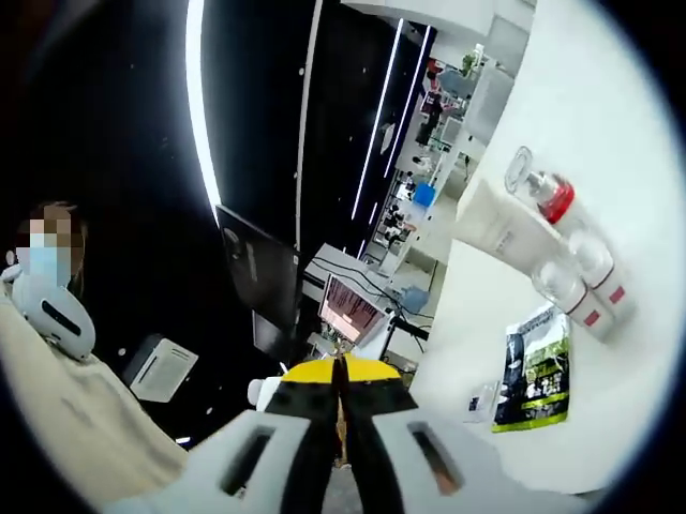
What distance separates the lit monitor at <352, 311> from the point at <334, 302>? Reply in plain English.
Straight-line distance, the lit monitor at <352, 311> to the point at <334, 302>: 7.5 centimeters.
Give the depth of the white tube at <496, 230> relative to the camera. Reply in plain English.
Relative to the camera, the white tube at <496, 230> sits at a depth of 15.1 centimeters.
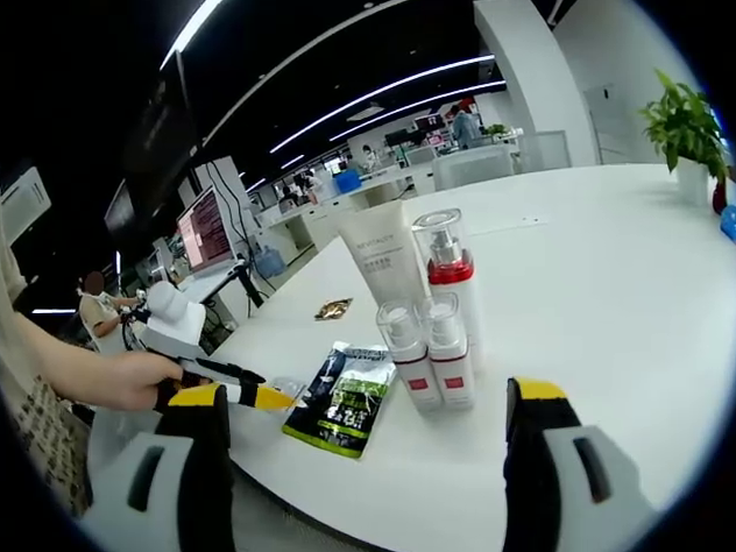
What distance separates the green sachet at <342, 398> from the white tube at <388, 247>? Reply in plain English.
Straight-line distance, the green sachet at <342, 398> to the white tube at <388, 247>: 18.2 centimeters.
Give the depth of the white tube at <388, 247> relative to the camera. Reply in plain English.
Relative to the camera, the white tube at <388, 247> sits at a depth of 19.8 centimeters.
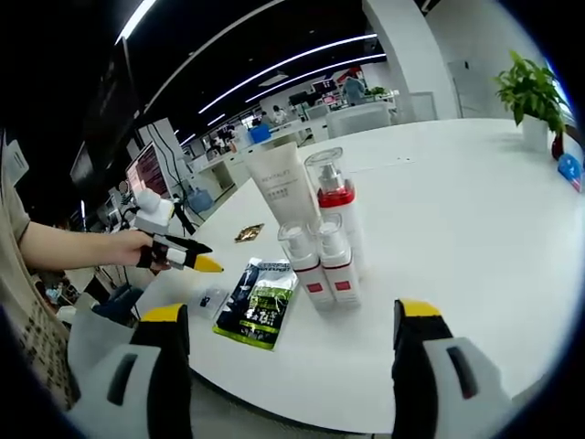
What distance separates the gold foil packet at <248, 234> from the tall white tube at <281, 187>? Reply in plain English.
Straight-line distance, the gold foil packet at <248, 234> to the tall white tube at <281, 187>: 28.7 centimeters.
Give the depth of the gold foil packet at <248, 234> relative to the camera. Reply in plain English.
Relative to the camera, the gold foil packet at <248, 234> sits at a depth of 46.1 centimeters.
